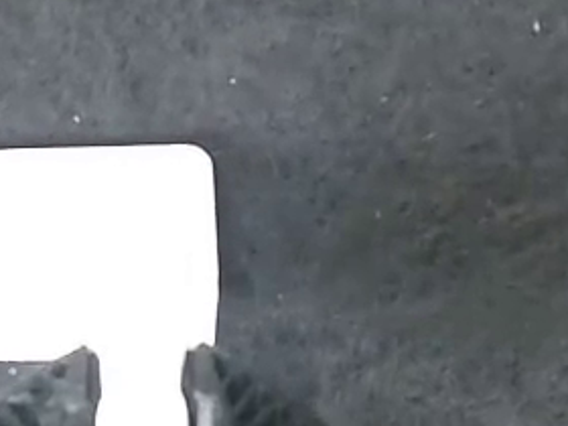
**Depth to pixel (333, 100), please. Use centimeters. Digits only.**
13.9

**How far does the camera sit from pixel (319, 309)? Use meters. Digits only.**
0.156

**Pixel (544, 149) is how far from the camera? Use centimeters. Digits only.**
14.3

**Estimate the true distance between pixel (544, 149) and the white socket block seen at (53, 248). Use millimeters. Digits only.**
75

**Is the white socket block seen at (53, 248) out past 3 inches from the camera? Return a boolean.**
True

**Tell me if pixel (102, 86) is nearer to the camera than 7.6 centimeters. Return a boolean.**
False

